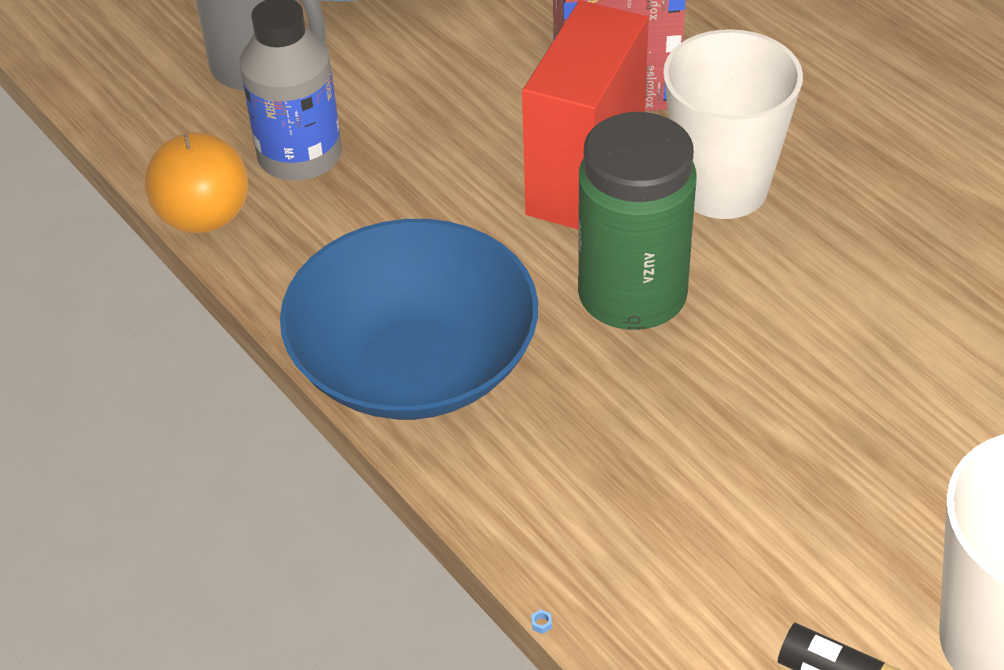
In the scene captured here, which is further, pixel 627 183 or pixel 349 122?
pixel 349 122

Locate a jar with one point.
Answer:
[635,220]

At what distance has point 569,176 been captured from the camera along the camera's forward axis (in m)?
0.981

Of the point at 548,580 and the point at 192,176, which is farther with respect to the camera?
the point at 192,176

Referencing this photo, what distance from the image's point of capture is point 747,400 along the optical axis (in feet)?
3.024

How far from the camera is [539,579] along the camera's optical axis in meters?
0.850

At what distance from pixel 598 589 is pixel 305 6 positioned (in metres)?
0.417

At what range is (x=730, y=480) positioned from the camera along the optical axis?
2.909 ft

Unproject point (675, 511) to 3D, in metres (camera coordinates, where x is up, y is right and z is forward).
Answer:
(-0.091, 0.090, 0.874)

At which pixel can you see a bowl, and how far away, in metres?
(409,318), 0.963 metres

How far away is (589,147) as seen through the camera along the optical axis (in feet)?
2.913

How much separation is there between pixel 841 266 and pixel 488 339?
21.3cm

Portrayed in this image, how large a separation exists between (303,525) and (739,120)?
100.6 cm

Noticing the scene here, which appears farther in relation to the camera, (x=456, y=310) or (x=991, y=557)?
(x=456, y=310)

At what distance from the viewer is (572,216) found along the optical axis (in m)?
1.005

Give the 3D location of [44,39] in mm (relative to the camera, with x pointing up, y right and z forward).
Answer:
(200, -310, 1147)

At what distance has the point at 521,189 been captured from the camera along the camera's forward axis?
1.036m

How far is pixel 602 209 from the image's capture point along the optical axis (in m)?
0.889

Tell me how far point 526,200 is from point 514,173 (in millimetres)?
41
